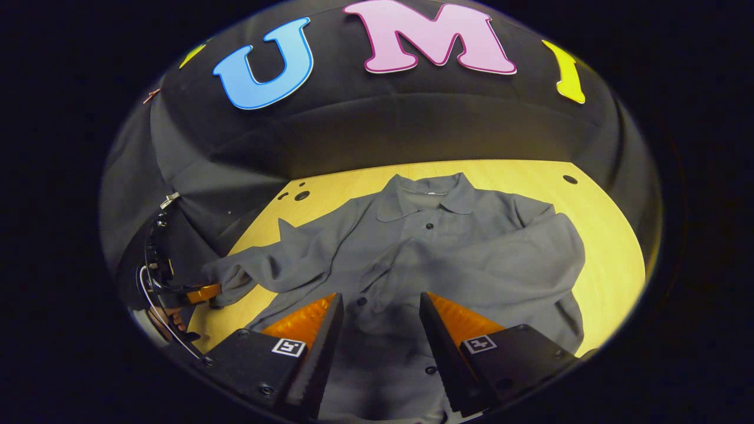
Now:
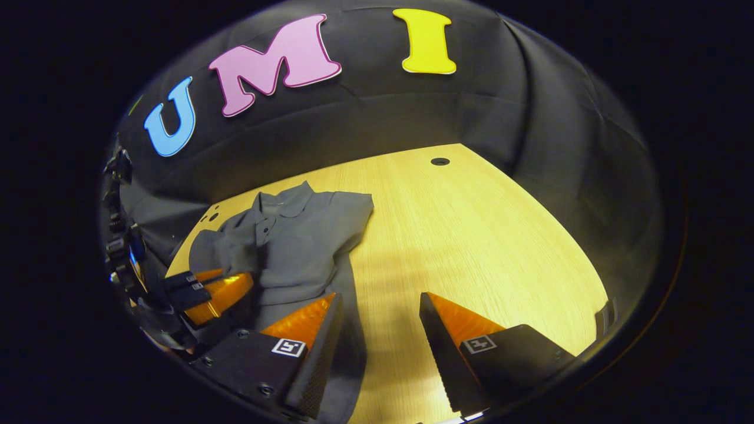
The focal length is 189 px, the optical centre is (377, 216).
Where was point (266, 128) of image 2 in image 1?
[421, 100]
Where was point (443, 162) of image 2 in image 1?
[573, 181]
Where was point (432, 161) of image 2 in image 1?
[564, 178]
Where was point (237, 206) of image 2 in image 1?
[343, 187]
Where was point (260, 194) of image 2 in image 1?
[396, 177]
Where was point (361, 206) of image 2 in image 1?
[558, 216]
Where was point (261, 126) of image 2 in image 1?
[414, 95]
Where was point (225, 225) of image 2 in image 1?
[347, 210]
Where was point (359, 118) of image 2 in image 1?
[515, 120]
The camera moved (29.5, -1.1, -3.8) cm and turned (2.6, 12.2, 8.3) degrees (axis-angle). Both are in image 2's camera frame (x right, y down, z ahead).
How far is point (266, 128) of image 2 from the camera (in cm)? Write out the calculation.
Same point in image 1: (421, 100)
Lens distortion: too large to triangulate
Estimated depth: about 41.5 cm
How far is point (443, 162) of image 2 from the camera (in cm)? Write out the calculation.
Same point in image 1: (573, 181)
Lens distortion: too large to triangulate
Estimated depth: about 45.1 cm
